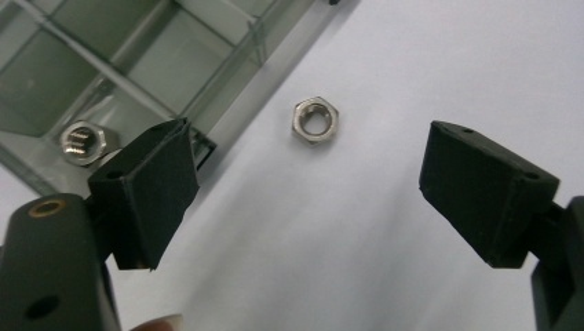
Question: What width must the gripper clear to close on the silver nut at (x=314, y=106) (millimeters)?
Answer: It measures about 21 millimeters.

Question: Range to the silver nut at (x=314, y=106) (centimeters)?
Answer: 14.1 centimeters, roughly.

